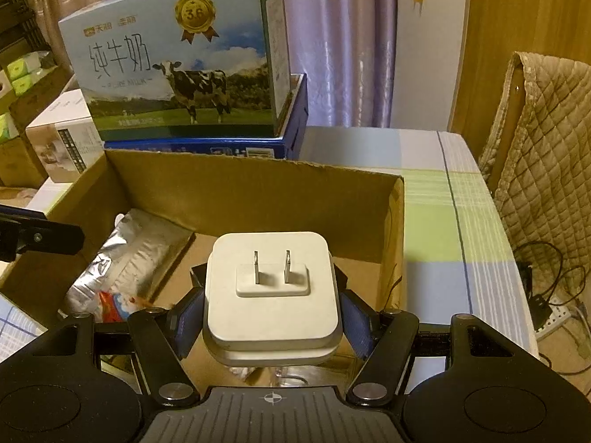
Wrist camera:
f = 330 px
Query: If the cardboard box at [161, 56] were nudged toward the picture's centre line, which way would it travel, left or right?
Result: right
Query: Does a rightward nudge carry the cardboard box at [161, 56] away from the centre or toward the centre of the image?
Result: toward the centre
